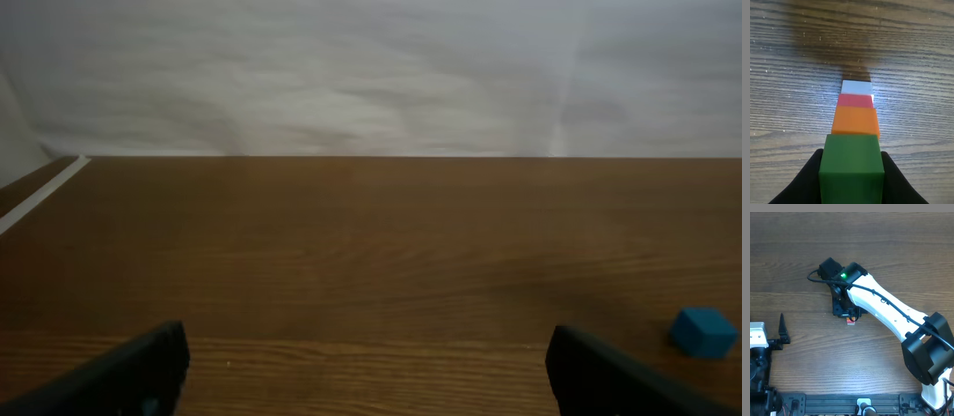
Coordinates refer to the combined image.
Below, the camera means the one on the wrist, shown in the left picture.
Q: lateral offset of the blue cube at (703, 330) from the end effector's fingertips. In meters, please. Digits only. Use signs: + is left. -0.246
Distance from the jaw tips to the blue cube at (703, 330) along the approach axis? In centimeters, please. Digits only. 15.4
